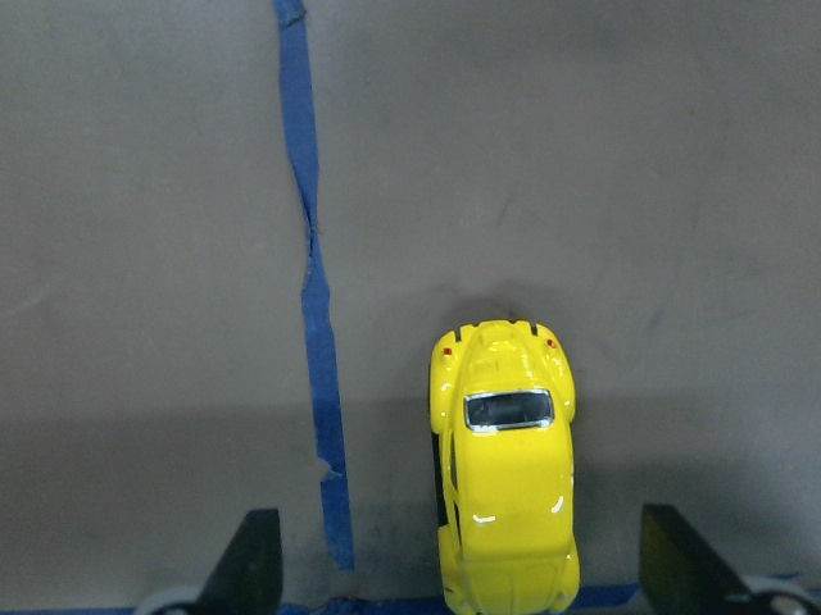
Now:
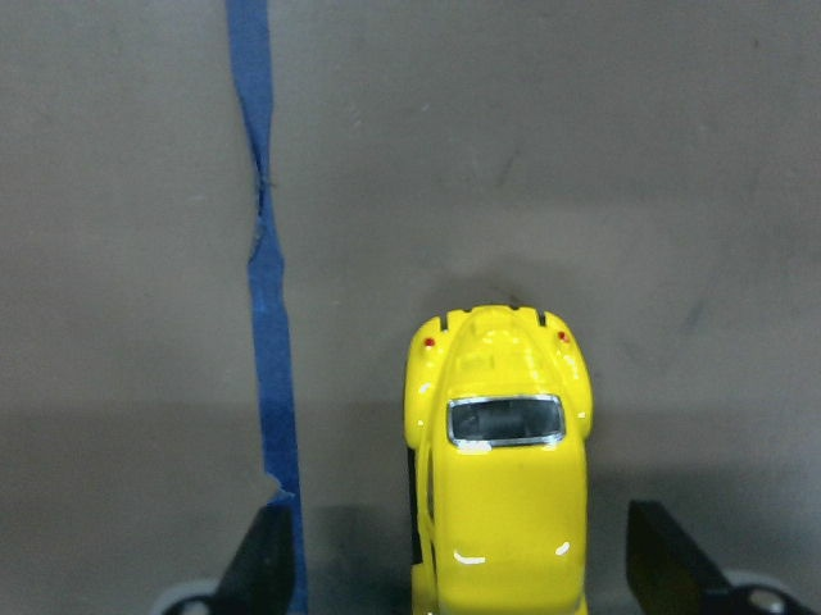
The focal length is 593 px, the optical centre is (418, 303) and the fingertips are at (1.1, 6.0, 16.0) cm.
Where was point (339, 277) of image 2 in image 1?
[374, 301]
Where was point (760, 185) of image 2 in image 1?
[700, 218]
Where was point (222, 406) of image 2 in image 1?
[283, 406]
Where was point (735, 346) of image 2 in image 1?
[688, 344]
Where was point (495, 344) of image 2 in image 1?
[499, 351]
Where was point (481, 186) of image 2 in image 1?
[483, 227]
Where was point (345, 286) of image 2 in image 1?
[379, 308]
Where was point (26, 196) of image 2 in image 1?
[124, 247]
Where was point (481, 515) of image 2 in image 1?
[492, 482]
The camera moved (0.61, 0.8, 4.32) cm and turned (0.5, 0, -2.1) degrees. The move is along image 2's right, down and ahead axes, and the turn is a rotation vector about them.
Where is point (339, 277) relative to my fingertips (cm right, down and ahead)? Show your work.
Same point in image 1: (374, 301)
Lens distortion: small
With the camera's turn undone = (374, 301) rotated by (-0.5, 0, 2.1) degrees = (374, 305)
Parallax in x = 374 - 339 = 35 px
Pixels from centre = 374 - 418 = -44 px
Depth = (focal length * move right - pixels from centre * move ahead) / parallax = (593 * 0.61 - (-44) * 4.32) / 35 = (361.73 - (-190.08)) / 35 = 551.81 / 35 = 15.8 cm
Right of the camera = (x - centre x) * depth / focal length = (339 - 418) * 15.8 / 593 = -2.1 cm
Down from the camera = (y - centre y) * depth / focal length = (277 - 303) * 15.8 / 593 = -0.7 cm
From the fingertips = (right, down, depth) - fingertips = (-2.1, -0.7, 15.8) - (1.1, 6.0, 16.0) = (-3.2, -6.7, -0.2) cm
Would the fingertips close on that exact spot? no
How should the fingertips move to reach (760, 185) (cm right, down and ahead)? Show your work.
Same point in image 1: (700, 218)
Lens distortion: small
With the camera's turn undone = (700, 218) rotated by (-0.5, 0, 2.1) degrees = (703, 234)
Parallax in x = 703 - 760 = -57 px
Pixels from centre = 703 - 418 = 285 px
Depth = (focal length * move right - pixels from centre * move ahead) / parallax = (593 * 0.61 - 285 * 4.32) / (-57) = (361.73 - 1231.2) / (-57) = -869.47 / (-57) = 15.3 cm
Right of the camera = (x - centre x) * depth / focal length = (760 - 418) * 15.3 / 593 = 8.8 cm
Down from the camera = (y - centre y) * depth / focal length = (185 - 303) * 15.3 / 593 = -3.0 cm
From the fingertips = (right, down, depth) - fingertips = (8.8, -3.0, 15.3) - (1.1, 6.0, 16.0) = (7.7, -9.0, -0.7) cm
Would the fingertips close on that exact spot? no
